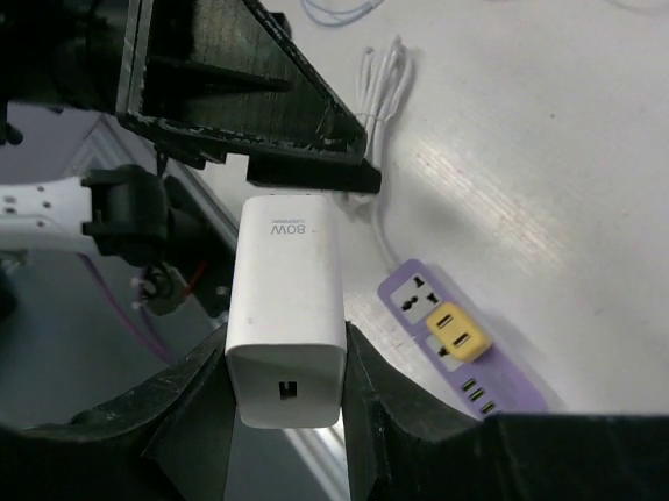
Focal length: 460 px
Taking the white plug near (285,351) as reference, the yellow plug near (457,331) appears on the right side in the photo.
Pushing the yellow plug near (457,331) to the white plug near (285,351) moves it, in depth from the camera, closer
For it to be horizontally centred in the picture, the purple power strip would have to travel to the left.
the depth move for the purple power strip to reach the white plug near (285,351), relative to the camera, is closer
